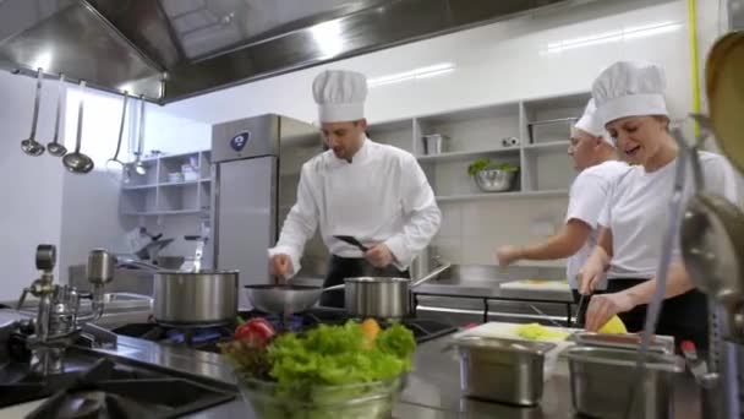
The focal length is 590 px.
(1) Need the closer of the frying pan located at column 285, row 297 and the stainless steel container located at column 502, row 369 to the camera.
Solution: The stainless steel container
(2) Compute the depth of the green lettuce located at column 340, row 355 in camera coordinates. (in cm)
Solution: Around 94.5 cm
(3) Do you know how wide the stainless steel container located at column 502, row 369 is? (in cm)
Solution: Around 16.2 cm
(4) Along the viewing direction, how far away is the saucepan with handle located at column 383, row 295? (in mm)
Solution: Around 1736 mm
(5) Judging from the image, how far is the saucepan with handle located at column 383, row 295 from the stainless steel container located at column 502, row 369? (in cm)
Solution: Around 63.0 cm
